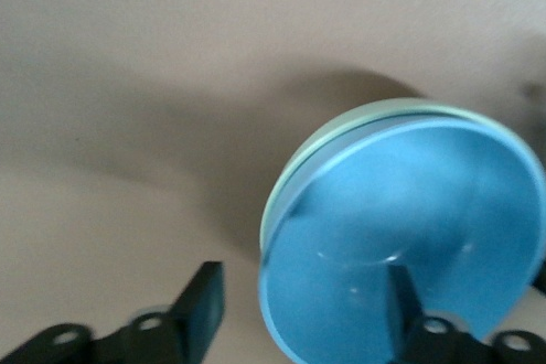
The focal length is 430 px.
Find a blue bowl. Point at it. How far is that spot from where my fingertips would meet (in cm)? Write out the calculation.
Where the fingertips would meet: pixel (304, 298), depth ≈ 16.4 cm
Blue bowl: pixel (419, 184), depth ≈ 22.9 cm
Forward = object depth − fingertip depth = 22.9 − 16.4 = 6.5 cm
Right of the fingertips ≈ 5.8 cm
Down from the fingertips ≈ -3.7 cm
Straight-line distance = √(forward² + right² + down²) = √(6.5² + 5.8² + (-3.7)²) = 9.5 cm
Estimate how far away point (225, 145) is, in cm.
22.8
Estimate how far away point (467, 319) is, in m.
0.216
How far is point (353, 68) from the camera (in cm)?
21.6
